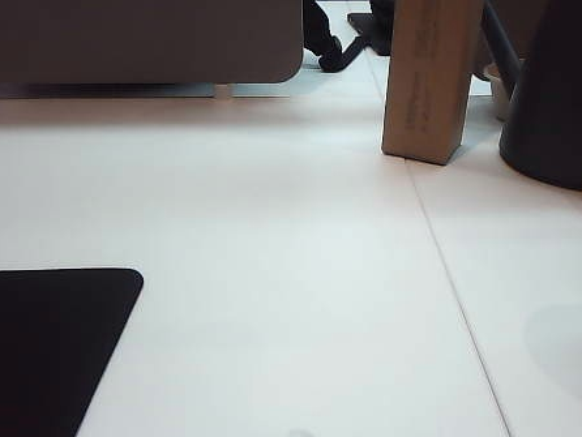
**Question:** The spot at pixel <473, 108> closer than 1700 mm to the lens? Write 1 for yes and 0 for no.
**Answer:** 1

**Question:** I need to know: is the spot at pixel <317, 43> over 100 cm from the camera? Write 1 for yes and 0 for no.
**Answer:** 0

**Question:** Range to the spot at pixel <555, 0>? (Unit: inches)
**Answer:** 19.3 in

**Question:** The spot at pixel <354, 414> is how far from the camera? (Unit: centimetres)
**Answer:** 29.1 cm

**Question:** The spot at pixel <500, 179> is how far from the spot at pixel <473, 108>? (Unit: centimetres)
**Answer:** 20.7 cm

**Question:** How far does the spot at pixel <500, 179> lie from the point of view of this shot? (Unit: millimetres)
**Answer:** 533 mm

